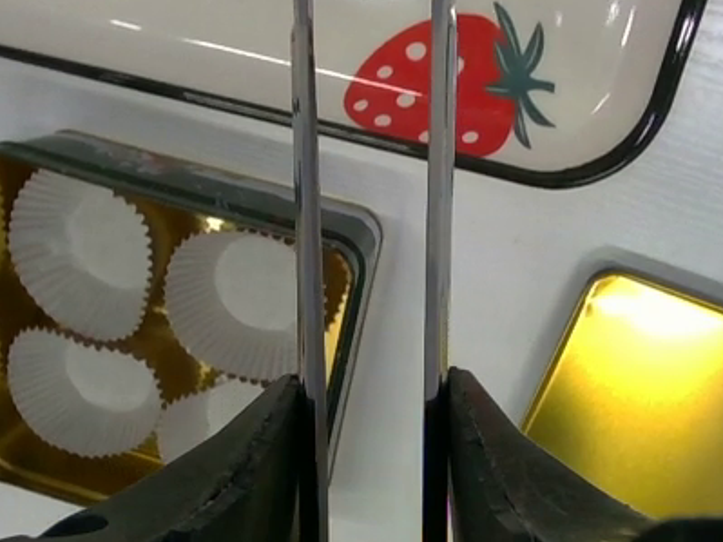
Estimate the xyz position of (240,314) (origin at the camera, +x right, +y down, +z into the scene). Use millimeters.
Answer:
(-58, 21, 349)

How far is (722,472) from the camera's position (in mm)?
333

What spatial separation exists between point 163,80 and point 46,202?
78mm

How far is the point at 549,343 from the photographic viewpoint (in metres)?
0.332

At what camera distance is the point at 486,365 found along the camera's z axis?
13.47 inches

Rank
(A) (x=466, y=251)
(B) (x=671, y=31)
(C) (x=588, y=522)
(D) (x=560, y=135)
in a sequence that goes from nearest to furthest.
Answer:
(C) (x=588, y=522)
(B) (x=671, y=31)
(D) (x=560, y=135)
(A) (x=466, y=251)

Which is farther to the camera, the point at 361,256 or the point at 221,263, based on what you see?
the point at 221,263

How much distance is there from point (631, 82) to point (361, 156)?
0.385 feet

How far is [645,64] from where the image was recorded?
0.278 meters

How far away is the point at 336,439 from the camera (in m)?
0.360

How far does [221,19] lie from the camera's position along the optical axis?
12.28 inches

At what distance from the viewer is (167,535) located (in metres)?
0.064

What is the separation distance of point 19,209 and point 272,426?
10.60 inches

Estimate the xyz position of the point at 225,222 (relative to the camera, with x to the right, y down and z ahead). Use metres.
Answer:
(-0.054, -0.019, 0.292)

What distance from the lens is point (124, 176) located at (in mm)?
300

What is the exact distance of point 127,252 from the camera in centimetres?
34.8

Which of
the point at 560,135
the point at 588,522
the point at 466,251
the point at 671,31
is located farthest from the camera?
the point at 466,251

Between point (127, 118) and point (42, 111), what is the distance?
4.3 cm

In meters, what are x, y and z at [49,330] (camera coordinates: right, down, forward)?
(-0.151, 0.029, 0.355)

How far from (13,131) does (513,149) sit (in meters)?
0.238

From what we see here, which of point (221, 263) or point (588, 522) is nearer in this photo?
point (588, 522)

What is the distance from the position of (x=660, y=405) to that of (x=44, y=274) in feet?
0.982
